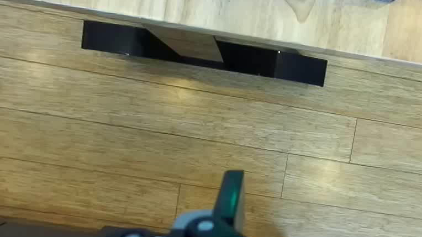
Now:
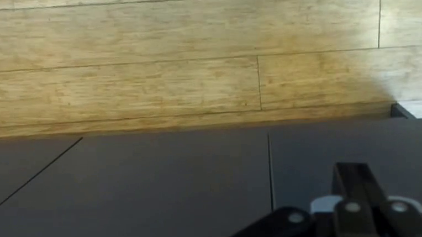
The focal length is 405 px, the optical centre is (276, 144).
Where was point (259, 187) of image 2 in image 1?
out of view
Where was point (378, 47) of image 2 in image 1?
[280, 197]
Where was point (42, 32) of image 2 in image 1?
[6, 128]
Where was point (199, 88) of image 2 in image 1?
[125, 200]
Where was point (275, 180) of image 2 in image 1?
out of view
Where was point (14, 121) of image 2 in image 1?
out of view
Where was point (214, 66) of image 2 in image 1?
[142, 184]
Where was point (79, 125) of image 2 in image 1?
[8, 210]
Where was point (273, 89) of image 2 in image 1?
hidden
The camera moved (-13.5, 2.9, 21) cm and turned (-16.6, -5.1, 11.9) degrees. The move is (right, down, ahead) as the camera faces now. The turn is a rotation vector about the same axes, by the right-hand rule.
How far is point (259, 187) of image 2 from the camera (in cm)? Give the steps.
In image 1: out of view, so can't triangulate
Estimated depth ≈ 64.4 cm
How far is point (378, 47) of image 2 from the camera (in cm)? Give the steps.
In image 1: (280, 197)
Lens distortion: small
With the camera's turn undone = (280, 197) rotated by (16.6, 5.1, -11.9) degrees = (315, 74)
Disparity in x = 315 − 378 = -63 px
Pixels from centre = 315 − 276 = 39 px
Depth = (focal length × move right − pixels from centre × move ahead) ÷ disparity = (405 × (-13.5) − 39 × 21) ÷ (-63) = (-5467.5 − 819) ÷ (-63) = -6286.5 ÷ (-63) = 99.8 cm
